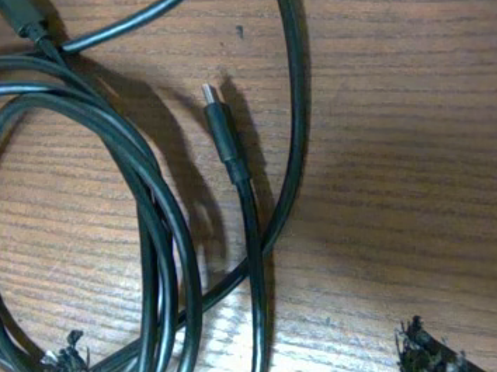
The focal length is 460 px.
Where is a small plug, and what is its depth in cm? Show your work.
Location: (218, 115)
Endpoints: (208, 84), (240, 182)
Size in pixels = sqrt((240 - 208)**2 + (182 - 84)**2) = 103 px
Actual size ~ 3.3 cm
Depth = focal length * actual size / size in pixels = 460 * 3.3 / 103 = 14.7 cm
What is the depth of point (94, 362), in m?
0.16
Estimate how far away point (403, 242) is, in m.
0.13
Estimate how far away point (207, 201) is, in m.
0.15
